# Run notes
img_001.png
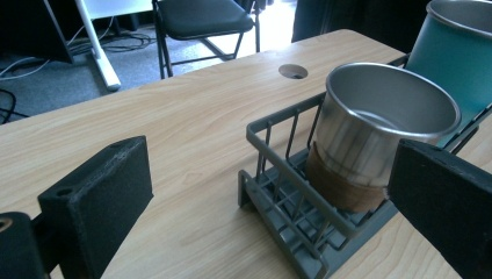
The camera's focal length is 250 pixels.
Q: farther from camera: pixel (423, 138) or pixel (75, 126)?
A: Pixel (75, 126) is more distant.
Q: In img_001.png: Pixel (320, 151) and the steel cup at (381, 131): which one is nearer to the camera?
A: The steel cup at (381, 131) is closer to the camera.
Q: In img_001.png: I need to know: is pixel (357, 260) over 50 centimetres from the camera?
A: no
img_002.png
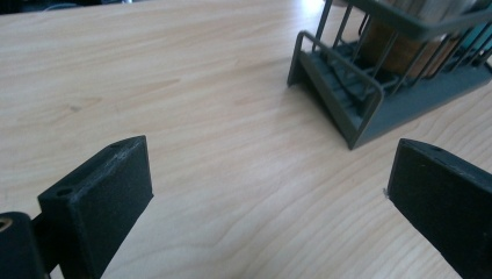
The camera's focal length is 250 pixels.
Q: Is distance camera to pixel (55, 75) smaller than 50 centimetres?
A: yes
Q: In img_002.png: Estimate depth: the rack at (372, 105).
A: Roughly 17.5 centimetres from the viewpoint.
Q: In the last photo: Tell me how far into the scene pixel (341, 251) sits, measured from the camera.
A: About 15.5 centimetres.
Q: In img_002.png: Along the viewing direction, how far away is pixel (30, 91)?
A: 22.3 centimetres, roughly.
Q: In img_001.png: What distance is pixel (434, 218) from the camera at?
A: Depth: 7.2 centimetres.
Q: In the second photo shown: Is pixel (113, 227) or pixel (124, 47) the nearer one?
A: Pretty sure it's pixel (113, 227).
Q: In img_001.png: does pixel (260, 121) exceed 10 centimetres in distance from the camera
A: yes
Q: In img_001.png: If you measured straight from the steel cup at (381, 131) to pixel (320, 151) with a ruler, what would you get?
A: That's roughly 5.0 centimetres.
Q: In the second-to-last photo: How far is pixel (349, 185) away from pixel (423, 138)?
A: Around 6.1 centimetres, point to point.
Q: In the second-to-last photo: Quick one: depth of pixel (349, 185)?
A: It's about 16.9 centimetres away.
